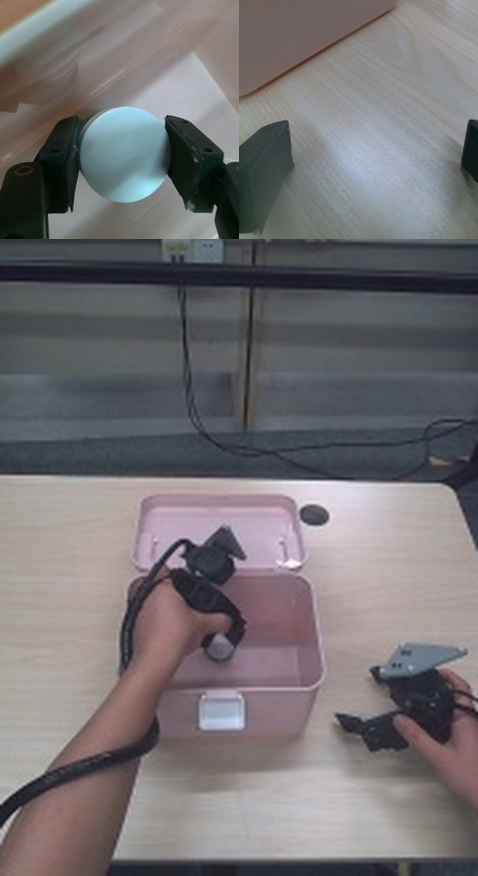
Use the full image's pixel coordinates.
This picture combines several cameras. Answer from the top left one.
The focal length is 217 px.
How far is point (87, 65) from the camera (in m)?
0.151
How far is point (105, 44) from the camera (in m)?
0.153
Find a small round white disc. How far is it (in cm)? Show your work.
Position in the image: (123, 153)
Edges: (125, 107), (125, 202)
Apparent size = 202 - 107 = 95 px
Actual size ≈ 3.4 cm
Depth = focal length * actual size / apparent size = 217 * 3.4 / 95 = 7.8 cm
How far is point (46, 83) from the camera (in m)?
0.147
